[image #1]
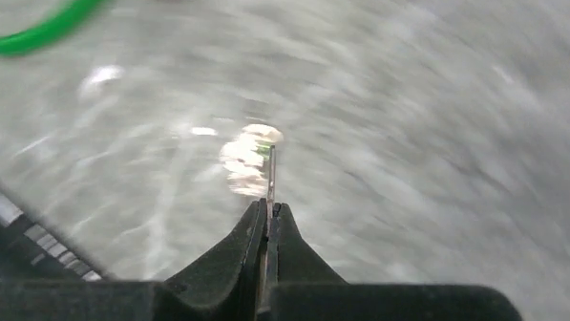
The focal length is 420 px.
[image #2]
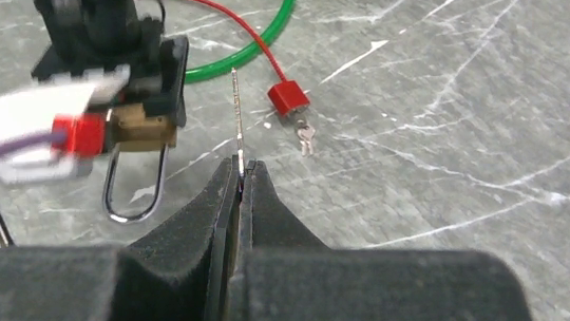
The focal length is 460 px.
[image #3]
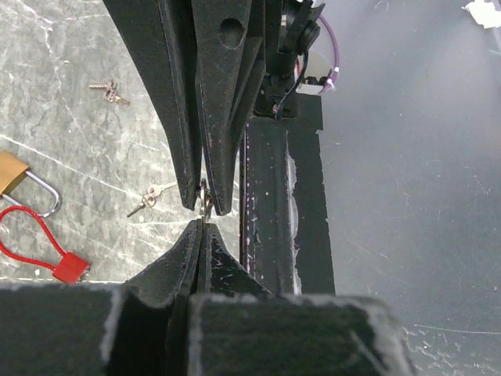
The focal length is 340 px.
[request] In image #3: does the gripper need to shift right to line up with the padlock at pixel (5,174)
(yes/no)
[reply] No
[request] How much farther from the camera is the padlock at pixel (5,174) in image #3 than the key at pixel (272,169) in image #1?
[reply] 19 centimetres
